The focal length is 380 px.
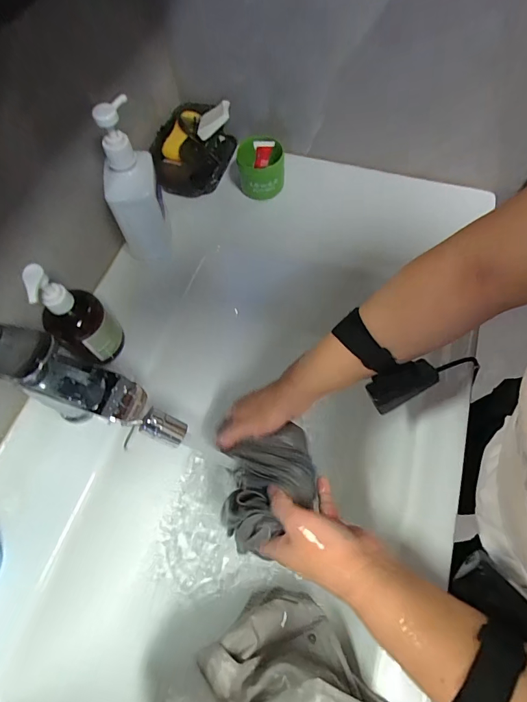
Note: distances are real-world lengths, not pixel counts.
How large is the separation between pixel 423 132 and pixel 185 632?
2.982 ft

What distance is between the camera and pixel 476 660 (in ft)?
0.809

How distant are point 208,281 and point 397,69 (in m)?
0.414

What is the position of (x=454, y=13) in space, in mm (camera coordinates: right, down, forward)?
(244, -431, 491)

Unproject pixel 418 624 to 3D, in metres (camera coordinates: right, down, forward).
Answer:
(0.107, 0.189, 0.266)

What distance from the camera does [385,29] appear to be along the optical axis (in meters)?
0.465

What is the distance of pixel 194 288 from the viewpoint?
57.2 cm

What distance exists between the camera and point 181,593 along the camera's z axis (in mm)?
478

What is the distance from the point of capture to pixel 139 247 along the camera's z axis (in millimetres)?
529

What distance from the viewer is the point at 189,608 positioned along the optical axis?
46.9cm

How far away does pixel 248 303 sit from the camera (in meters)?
0.592

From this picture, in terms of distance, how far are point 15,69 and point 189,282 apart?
0.977 feet

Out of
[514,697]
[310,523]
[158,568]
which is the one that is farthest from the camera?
[158,568]

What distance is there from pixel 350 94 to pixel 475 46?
0.193m

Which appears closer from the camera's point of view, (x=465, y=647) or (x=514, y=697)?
(x=514, y=697)

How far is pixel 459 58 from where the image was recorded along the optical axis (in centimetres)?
58.9

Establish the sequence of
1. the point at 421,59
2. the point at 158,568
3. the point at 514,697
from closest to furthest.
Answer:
the point at 514,697 → the point at 158,568 → the point at 421,59

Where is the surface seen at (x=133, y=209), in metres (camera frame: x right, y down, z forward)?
(-0.164, -0.179, 0.486)

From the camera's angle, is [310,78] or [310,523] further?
[310,78]

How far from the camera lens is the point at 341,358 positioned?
1.239 ft

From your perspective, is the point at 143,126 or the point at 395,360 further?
the point at 143,126

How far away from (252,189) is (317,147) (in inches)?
9.50

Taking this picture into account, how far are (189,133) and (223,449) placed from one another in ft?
1.573
